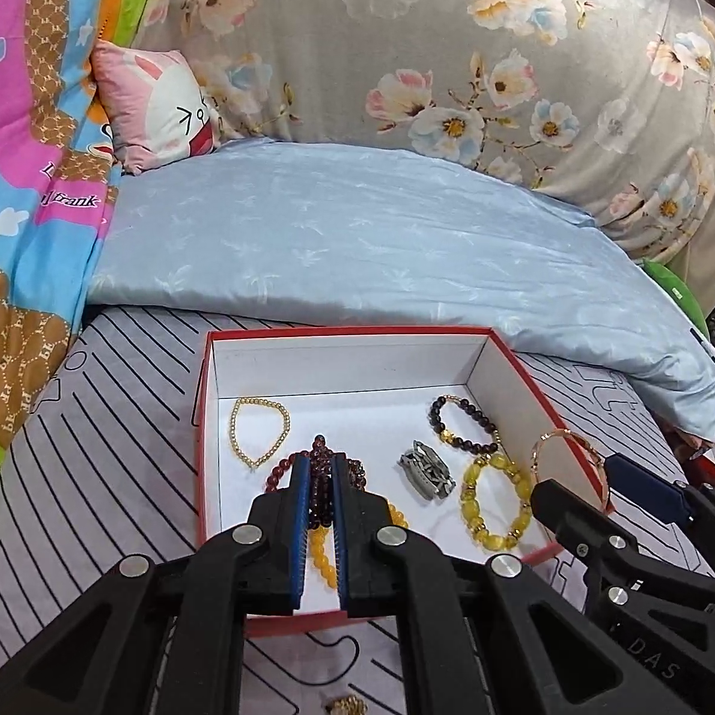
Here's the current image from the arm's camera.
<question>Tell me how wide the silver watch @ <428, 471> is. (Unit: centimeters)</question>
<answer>2.7</answer>
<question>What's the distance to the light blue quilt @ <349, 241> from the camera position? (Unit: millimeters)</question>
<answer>455</answer>
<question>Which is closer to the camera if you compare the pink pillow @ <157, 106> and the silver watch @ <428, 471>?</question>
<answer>silver watch</answer>
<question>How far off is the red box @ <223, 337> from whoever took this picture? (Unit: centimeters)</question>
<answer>24.6</answer>
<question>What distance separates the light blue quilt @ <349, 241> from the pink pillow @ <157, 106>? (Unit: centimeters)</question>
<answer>59.0</answer>
